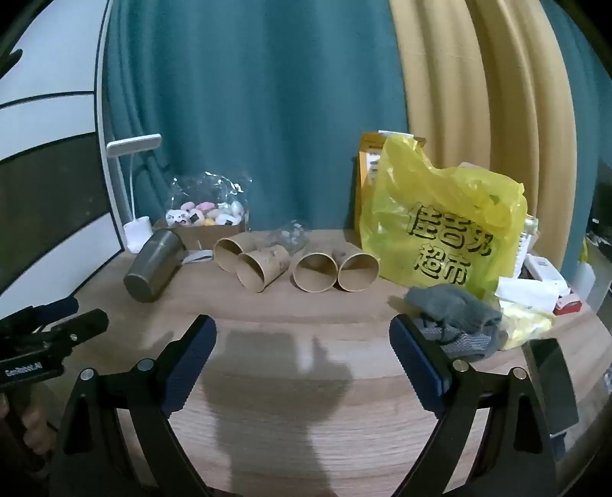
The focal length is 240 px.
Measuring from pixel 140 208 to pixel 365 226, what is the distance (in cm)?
64.4

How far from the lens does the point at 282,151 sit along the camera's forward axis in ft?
1.834

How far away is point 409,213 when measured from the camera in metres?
0.382

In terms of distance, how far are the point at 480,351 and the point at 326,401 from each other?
18.5cm

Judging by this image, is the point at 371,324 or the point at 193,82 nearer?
the point at 371,324

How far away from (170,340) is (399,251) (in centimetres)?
40.5

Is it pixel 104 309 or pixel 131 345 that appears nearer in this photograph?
pixel 131 345

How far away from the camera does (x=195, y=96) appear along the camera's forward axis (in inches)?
17.95

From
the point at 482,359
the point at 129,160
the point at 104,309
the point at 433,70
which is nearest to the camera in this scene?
the point at 482,359

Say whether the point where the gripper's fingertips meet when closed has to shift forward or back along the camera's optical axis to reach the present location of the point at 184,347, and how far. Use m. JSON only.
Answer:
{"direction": "back", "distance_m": 0.049}

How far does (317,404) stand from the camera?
214 mm

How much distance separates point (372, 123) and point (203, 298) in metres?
0.529

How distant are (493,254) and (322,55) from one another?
535mm

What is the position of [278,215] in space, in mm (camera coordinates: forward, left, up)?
(647, 69, 99)

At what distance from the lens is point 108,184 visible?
0.473 m

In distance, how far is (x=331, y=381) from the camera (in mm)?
240

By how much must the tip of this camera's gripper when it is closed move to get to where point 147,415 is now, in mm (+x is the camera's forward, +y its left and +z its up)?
(-84, 48, -13)

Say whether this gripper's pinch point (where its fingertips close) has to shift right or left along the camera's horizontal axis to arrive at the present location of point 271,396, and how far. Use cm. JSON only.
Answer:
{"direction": "left", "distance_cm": 3.7}

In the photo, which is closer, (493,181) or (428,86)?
(493,181)

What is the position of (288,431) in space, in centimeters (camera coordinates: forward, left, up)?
(18.5, 1.5, -18.2)

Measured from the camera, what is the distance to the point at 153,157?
0.509 m

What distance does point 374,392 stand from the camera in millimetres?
220

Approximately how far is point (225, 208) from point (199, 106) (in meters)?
0.281

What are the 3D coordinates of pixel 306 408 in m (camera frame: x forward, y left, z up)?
(0.210, -0.004, -0.168)

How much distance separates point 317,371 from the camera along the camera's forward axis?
0.834 feet

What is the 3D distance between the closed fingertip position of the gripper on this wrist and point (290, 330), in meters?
0.205

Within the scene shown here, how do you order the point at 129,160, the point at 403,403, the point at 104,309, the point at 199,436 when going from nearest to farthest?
the point at 199,436 → the point at 403,403 → the point at 104,309 → the point at 129,160
